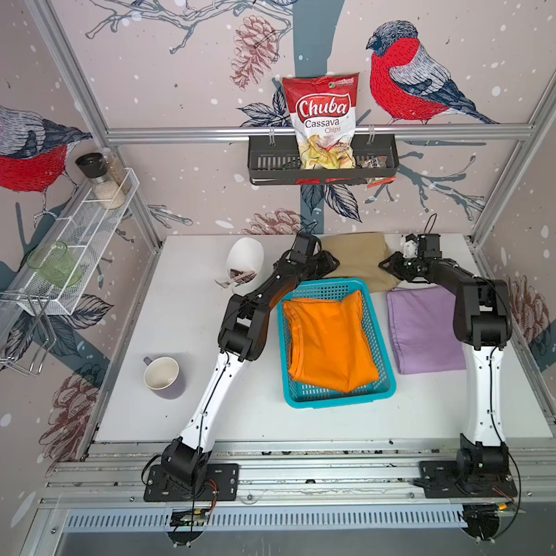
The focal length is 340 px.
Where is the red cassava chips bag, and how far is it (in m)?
(325, 134), 0.854 m
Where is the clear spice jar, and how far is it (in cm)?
(117, 170), 87.1 cm
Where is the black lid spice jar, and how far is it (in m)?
(109, 196), 0.844 m
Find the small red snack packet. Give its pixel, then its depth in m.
(388, 180), 0.921 m
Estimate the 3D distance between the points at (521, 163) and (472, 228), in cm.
29.8
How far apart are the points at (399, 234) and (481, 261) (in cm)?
31.2
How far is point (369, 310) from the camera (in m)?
0.93
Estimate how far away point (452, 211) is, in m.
1.22
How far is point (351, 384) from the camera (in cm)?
86.3
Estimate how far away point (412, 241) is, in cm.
106.9
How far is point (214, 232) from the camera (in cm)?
125.4
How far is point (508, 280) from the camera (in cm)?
110.3
